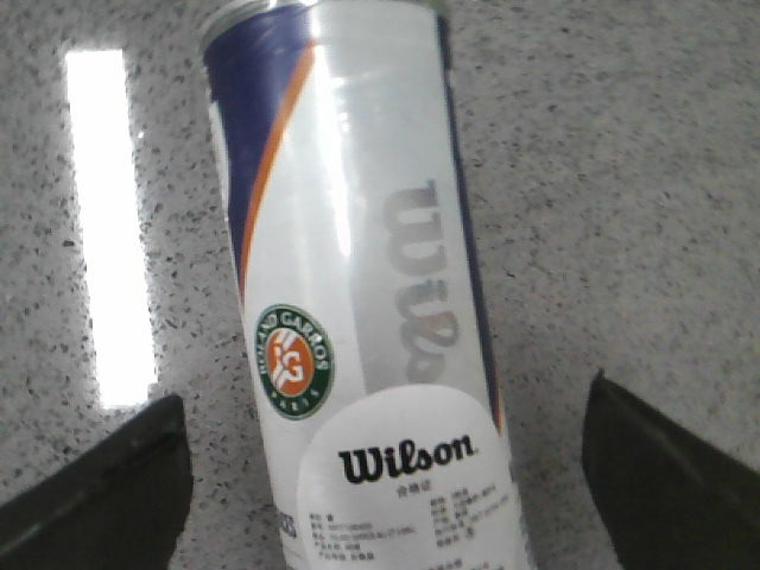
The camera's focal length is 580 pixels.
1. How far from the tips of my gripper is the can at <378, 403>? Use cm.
3.1 cm
